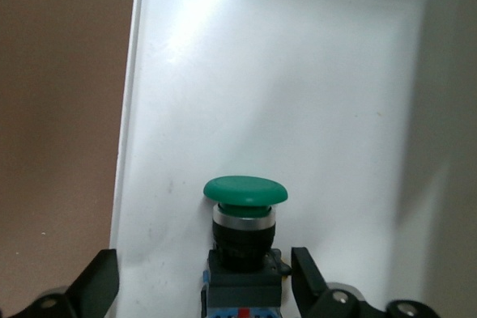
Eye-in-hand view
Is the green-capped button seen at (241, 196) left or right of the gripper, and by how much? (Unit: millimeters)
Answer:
Right by 18 millimetres
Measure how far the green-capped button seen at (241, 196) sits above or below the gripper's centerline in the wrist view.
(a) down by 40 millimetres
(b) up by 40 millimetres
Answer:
(b) up by 40 millimetres
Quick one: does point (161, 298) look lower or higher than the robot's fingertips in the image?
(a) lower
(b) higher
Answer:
(a) lower
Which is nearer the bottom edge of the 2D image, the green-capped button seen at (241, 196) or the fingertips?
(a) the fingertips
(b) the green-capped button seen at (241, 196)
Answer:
(a) the fingertips
